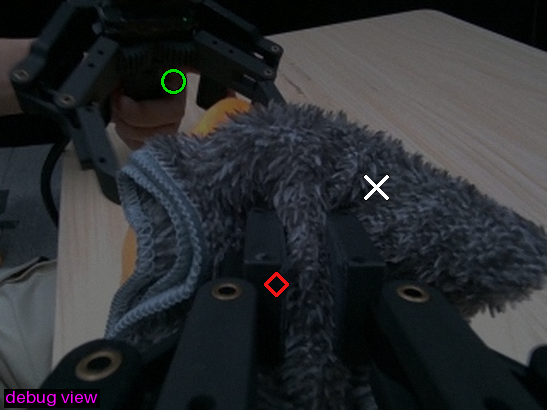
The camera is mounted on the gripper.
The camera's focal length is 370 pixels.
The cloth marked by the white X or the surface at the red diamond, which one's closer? the surface at the red diamond
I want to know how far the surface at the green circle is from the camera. about 9 in
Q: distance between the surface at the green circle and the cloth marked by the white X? about 7 in
